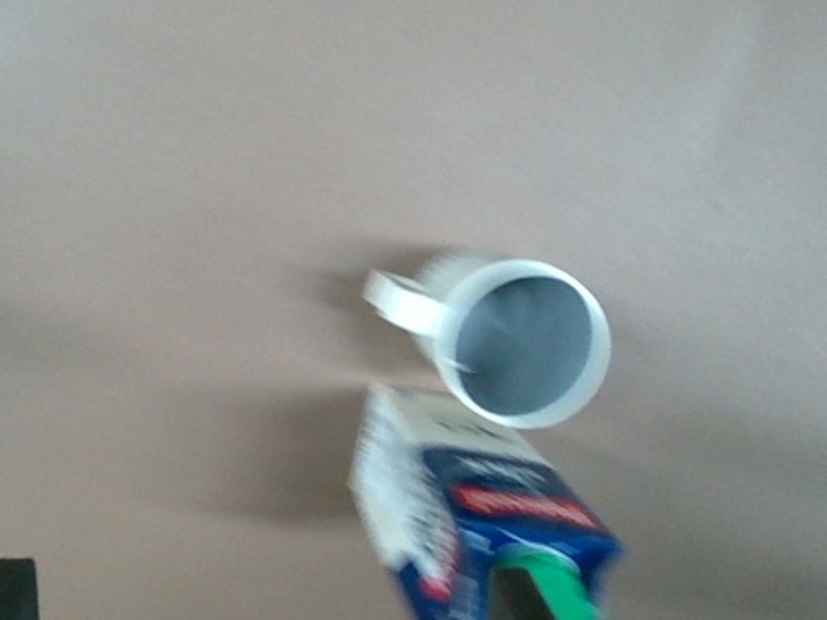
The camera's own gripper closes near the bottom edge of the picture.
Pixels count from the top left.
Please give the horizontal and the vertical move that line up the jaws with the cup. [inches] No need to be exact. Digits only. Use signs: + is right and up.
[+5, +1]
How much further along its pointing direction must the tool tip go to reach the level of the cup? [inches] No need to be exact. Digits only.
12
